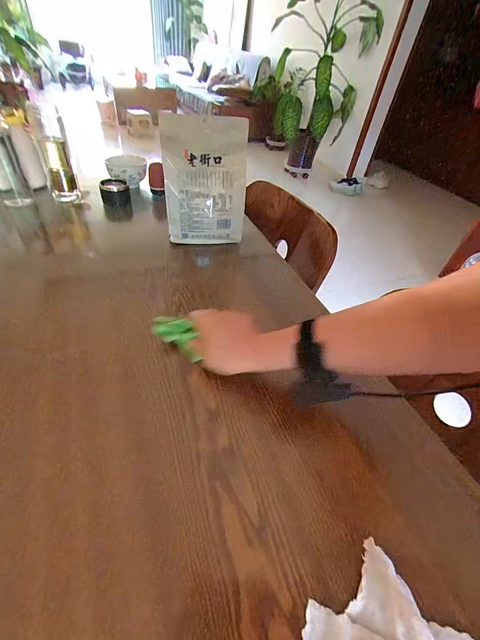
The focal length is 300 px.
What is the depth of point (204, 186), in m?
0.586
